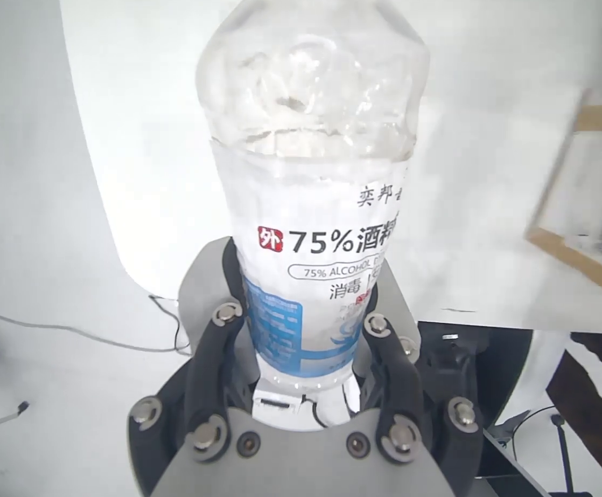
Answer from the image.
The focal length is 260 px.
| range to the surface at x=135, y=185 | 23 centimetres |
| depth order the surface at x=155, y=107 vs the bottle at x=310, y=190 - farther | the surface at x=155, y=107 |
| farther item, the surface at x=90, y=133 vs the surface at x=428, y=398 | the surface at x=90, y=133 |
| depth reading for the surface at x=447, y=37 | 17 centimetres |
| the surface at x=135, y=185 distance from the bottle at x=310, y=190 | 23 centimetres |
| the surface at x=41, y=71 distance to camera | 73 centimetres |
| the surface at x=447, y=37 ↔ the surface at x=452, y=358 distance | 81 centimetres |
| the surface at x=452, y=358 distance from lens | 72 centimetres |
